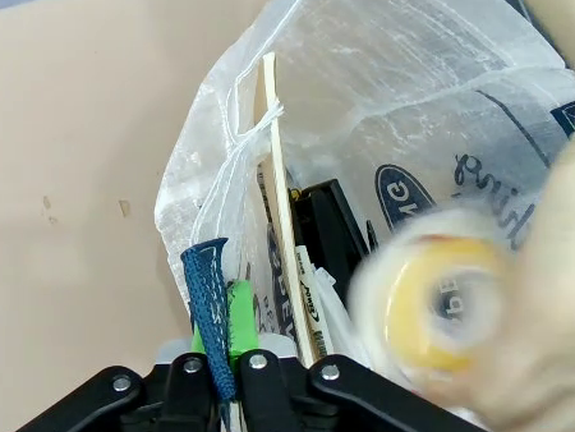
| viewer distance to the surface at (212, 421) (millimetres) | 93 |
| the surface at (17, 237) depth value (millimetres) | 299 |
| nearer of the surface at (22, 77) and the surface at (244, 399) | surface at (244, 399) |
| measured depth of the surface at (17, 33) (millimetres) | 311 |
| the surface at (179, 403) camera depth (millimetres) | 95 |
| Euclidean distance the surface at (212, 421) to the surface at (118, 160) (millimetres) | 275 |
